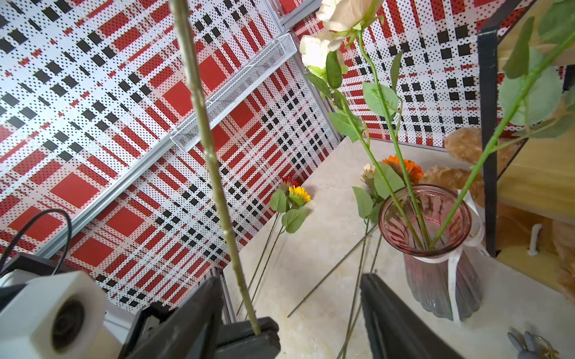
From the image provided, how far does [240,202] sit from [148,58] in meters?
0.498

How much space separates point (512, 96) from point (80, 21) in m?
0.788

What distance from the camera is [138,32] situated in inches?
20.45

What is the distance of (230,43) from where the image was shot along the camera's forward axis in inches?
24.56

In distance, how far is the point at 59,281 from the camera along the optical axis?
0.097 m

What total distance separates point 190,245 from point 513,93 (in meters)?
0.839

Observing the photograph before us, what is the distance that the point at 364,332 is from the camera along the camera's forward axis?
15.23 inches

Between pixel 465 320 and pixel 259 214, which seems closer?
pixel 465 320

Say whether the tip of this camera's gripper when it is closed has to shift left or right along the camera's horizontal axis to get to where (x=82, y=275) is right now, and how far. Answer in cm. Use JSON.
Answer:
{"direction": "left", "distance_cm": 10.9}

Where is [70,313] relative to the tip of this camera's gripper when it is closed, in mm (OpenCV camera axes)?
(-107, 11, 2)

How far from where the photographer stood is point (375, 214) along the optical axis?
1.600ft

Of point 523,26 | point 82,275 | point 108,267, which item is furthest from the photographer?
point 108,267

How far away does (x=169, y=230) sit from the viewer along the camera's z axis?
0.684 meters

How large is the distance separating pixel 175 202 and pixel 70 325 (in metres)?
0.636

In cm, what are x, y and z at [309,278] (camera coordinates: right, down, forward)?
(5.2, 25.0, 52.6)

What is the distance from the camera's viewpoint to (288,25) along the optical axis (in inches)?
25.04

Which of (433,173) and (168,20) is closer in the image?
(433,173)

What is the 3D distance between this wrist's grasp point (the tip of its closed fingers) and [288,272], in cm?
52.1

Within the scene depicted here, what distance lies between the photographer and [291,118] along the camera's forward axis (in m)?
0.794

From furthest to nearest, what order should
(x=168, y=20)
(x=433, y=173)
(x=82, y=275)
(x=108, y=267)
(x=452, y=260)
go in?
(x=108, y=267)
(x=168, y=20)
(x=433, y=173)
(x=452, y=260)
(x=82, y=275)

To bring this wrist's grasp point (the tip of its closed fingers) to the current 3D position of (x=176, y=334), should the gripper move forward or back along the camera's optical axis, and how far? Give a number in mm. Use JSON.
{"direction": "back", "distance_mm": 33}

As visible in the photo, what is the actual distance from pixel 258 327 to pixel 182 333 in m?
0.082

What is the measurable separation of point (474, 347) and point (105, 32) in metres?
0.943

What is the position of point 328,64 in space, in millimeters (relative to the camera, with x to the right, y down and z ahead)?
(60, -162, 311)

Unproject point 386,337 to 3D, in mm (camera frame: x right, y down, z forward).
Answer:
(36, 56, 75)

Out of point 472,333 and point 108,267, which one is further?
point 108,267

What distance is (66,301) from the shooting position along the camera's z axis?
0.096m
